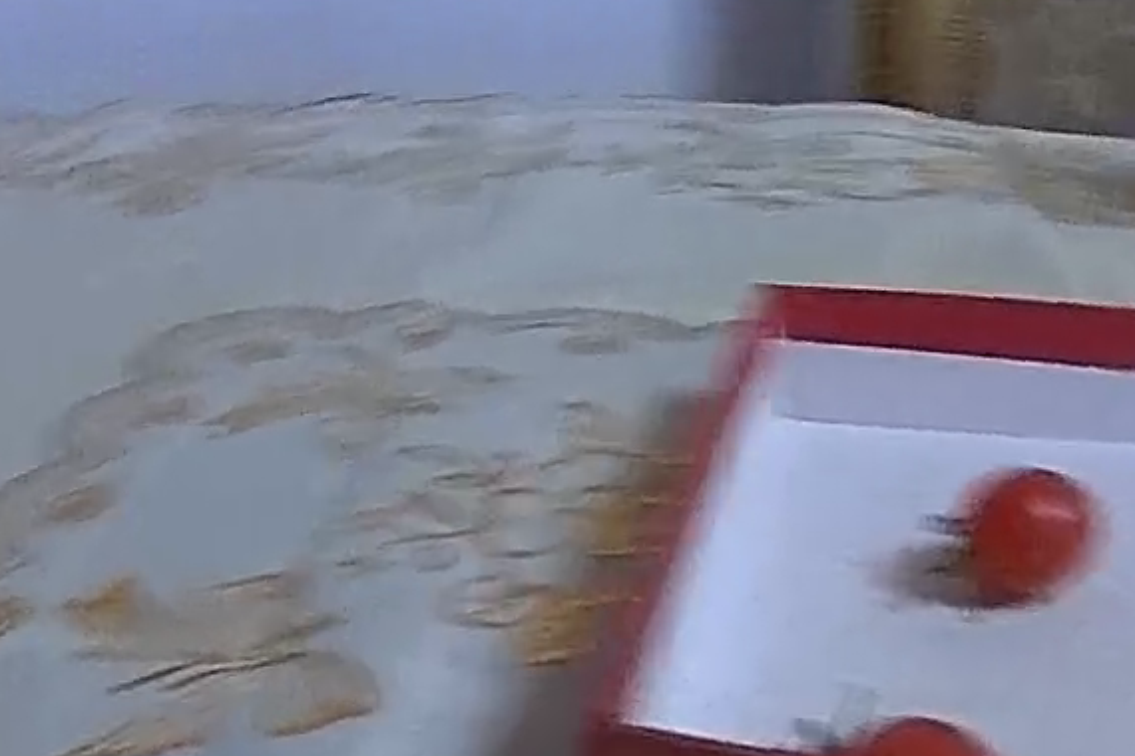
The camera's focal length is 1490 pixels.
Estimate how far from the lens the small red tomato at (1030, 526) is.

27.8cm

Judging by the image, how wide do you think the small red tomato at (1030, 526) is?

2.8cm

